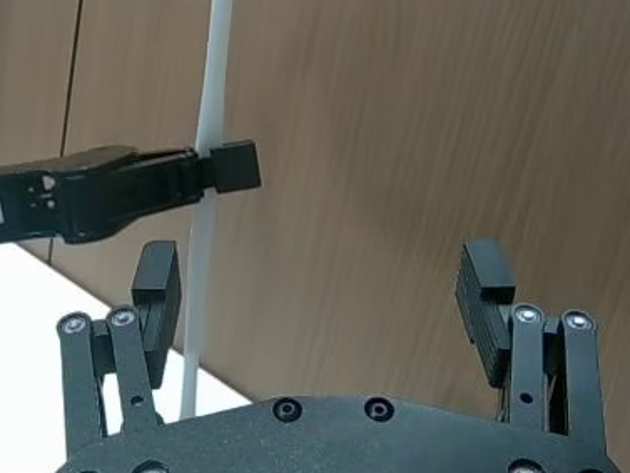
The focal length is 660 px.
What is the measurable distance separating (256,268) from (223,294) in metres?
0.045

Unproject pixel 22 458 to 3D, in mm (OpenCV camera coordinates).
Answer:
(-187, 142, 422)

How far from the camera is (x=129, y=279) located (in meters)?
0.617

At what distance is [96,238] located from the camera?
23.1 cm

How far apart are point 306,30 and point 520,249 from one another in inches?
8.18

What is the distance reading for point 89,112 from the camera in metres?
0.607

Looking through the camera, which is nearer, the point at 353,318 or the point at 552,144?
the point at 552,144

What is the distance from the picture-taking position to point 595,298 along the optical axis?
377 millimetres

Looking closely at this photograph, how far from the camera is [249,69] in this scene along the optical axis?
19.38 inches

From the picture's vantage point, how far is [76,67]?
1.988 feet

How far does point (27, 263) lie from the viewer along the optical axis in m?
0.676

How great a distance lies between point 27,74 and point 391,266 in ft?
1.461

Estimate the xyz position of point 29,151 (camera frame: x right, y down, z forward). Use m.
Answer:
(-0.303, -0.090, 0.674)

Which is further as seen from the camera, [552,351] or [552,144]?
[552,144]

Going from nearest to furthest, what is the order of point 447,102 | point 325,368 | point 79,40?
point 447,102 < point 325,368 < point 79,40

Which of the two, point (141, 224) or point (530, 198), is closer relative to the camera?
point (530, 198)

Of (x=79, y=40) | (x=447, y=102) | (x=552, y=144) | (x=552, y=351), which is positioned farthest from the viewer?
(x=79, y=40)

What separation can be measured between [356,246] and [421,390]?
104 mm

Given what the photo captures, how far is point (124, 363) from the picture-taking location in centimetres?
14.4

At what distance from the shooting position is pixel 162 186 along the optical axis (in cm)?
24.7

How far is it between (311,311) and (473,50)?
0.717 ft

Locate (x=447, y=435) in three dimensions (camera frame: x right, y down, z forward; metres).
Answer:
(0.022, 0.034, 0.118)

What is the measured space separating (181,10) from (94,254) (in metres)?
0.263
